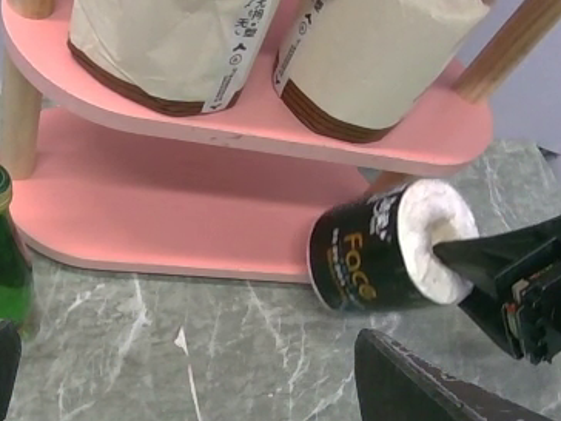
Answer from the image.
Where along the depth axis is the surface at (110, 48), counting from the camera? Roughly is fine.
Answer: 0.35 meters
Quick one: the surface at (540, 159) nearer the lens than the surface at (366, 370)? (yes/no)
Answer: No
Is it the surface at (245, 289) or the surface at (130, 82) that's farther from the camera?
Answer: The surface at (245, 289)
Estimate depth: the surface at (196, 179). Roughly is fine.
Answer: 0.59 meters
